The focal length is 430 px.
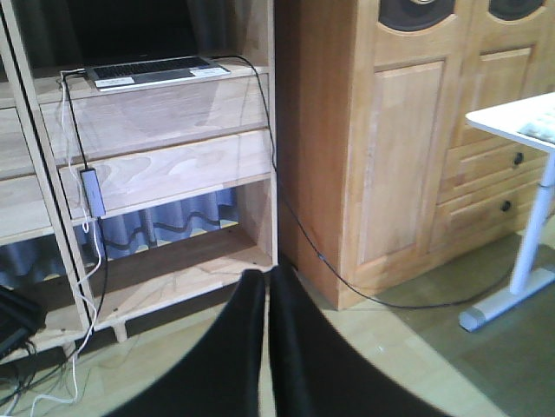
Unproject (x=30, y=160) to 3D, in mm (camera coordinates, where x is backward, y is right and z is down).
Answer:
(-961, -526, -68)

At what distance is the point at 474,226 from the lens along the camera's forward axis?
5.280ft

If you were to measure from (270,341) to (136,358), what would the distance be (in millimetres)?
1290

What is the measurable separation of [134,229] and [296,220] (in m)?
0.597

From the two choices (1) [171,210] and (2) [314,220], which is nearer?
(2) [314,220]

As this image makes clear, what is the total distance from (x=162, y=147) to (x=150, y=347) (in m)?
0.618

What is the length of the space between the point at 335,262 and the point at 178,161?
58.6 cm

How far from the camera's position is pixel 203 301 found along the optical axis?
57.61 inches

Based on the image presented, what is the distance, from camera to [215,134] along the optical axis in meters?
1.140

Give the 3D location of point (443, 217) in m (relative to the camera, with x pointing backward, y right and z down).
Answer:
(-1.483, 0.606, 0.092)

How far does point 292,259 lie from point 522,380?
78.2 centimetres

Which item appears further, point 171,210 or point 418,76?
point 171,210

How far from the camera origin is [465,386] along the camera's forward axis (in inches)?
45.37

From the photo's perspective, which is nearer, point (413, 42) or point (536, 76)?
point (413, 42)

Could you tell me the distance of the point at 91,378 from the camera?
1.202 m

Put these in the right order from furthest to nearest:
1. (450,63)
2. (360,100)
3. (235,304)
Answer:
1. (450,63)
2. (360,100)
3. (235,304)

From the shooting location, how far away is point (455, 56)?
3.922ft

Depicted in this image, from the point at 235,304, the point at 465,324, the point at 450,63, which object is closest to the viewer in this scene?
the point at 235,304

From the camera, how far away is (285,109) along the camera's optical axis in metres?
1.358

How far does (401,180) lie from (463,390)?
23.18 inches

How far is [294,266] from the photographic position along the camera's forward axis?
5.248ft

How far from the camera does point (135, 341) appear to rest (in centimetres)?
131.2

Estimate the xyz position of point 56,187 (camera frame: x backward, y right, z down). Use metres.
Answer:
(-1.009, -0.492, -0.008)
